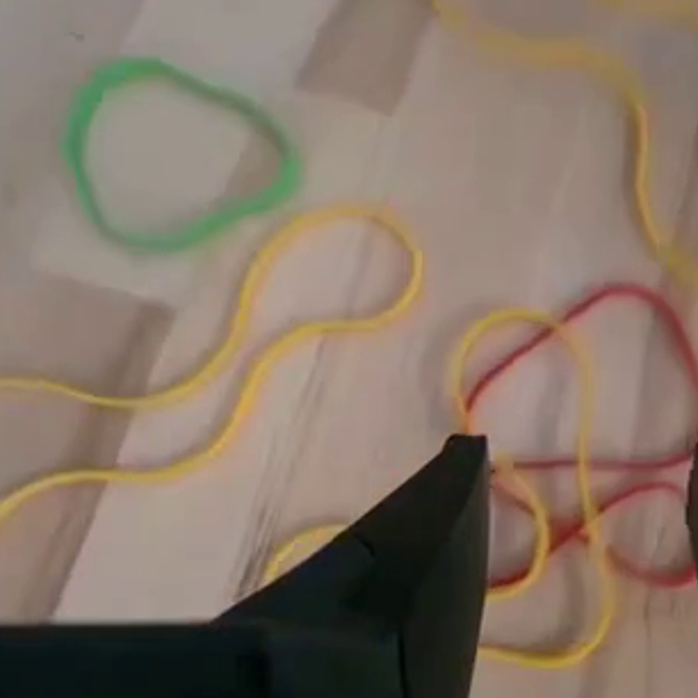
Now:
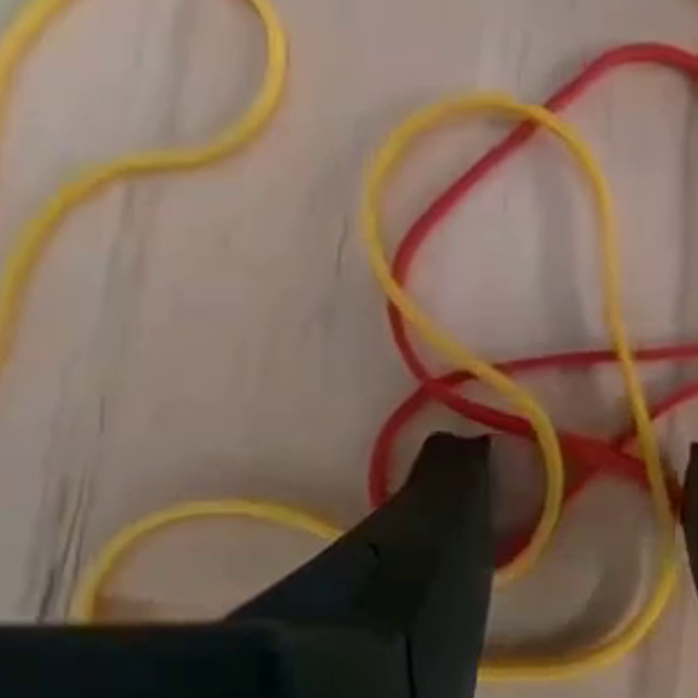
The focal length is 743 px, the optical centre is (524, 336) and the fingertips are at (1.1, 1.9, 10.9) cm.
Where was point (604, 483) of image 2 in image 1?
[573, 545]
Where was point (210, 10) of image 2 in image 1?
[380, 242]
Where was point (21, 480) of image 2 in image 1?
[240, 502]
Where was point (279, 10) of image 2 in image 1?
[421, 245]
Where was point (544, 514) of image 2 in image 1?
[534, 562]
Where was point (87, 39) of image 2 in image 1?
[311, 251]
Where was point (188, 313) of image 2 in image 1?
[346, 417]
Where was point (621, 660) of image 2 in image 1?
[577, 665]
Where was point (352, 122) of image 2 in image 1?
[452, 315]
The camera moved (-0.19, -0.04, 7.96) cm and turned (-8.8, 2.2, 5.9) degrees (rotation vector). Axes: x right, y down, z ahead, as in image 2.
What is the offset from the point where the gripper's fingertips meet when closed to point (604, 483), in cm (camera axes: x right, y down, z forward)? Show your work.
Match in image 1: (573, 545)
Lens distortion: small
With the camera's turn undone = (573, 545) rotated by (8.8, -2.2, -5.9) degrees = (558, 421)
Shift in y = 421 − 483 = -62 px
Pixels from centre = 421 − 336 = 85 px
Depth = (focal length × move down − pixels from centre × move ahead) ÷ shift = (743 × (-0.04) − 85 × 7.96) ÷ (-62) = (-29.72 − 676.6) ÷ (-62) = -706.32 ÷ (-62) = 11.4 cm
Right of the camera = (x − centre x) × depth ÷ focal length = (604 − 524) × 11.4 ÷ 743 = 1.2 cm
Down from the camera = (y − centre y) × depth ÷ focal length = (483 − 336) × 11.4 ÷ 743 = 2.3 cm
From the fingertips = (right, down, depth) − fingertips = (1.2, 2.3, 11.4) − (1.1, 1.9, 10.9) = (0.1, 0.4, 0.5) cm
If I closed now, would that point be between the fingertips? yes
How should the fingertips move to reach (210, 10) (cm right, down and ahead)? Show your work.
Match in image 1: (380, 242)
Lens distortion: small
With the camera's turn undone = (380, 242) rotated by (8.8, -2.2, -5.9) degrees = (330, 139)
Shift in y = 139 − 10 = 129 px
Pixels from centre = 139 − 336 = -197 px
Depth = (focal length × move down − pixels from centre × move ahead) ÷ shift = (743 × (-0.04) − (-197) × 7.96) ÷ 129 = (-29.72 − (-1568.12)) ÷ 129 = 1538.4 ÷ 129 = 11.9 cm
Right of the camera = (x − centre x) × depth ÷ focal length = (210 − 524) × 11.9 ÷ 743 = -5.0 cm
Down from the camera = (y − centre y) × depth ÷ focal length = (10 − 336) × 11.9 ÷ 743 = -5.2 cm
From the fingertips = (right, down, depth) − fingertips = (-5.0, -5.2, 11.9) − (1.1, 1.9, 10.9) = (-6.1, -7.1, 1.0) cm
If I closed now, would that point be between the fingertips? no
